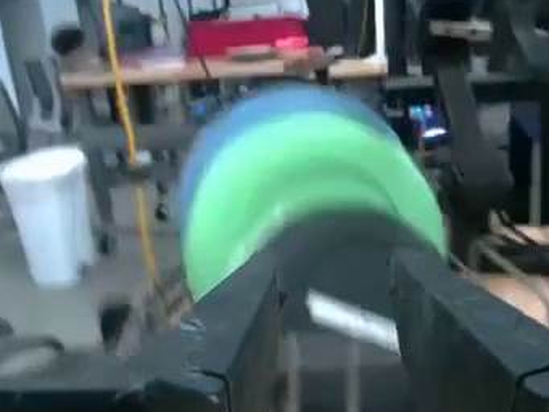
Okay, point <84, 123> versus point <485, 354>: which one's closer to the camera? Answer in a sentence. The nearer one is point <485, 354>.
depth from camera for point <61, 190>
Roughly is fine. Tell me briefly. About 8 feet.
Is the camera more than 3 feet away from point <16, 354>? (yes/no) Yes.
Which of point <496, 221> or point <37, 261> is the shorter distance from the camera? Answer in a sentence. Point <496, 221> is closer.
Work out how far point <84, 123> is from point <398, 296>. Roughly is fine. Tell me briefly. Best guess: 10 feet.
